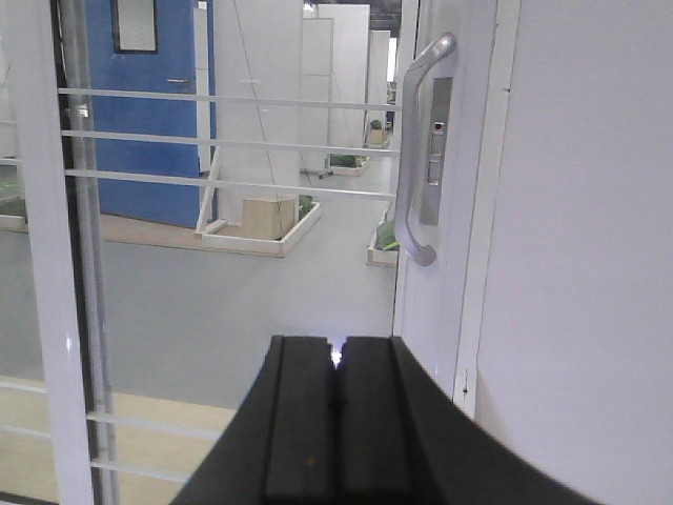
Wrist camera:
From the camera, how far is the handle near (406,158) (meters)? 0.736 m.
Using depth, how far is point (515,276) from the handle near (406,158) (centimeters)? 24.2 cm.
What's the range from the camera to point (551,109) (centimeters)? 73.1 cm.
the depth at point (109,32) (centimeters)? 82.3 cm.
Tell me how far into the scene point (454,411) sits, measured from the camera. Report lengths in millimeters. 86 mm.
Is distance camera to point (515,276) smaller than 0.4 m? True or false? False.
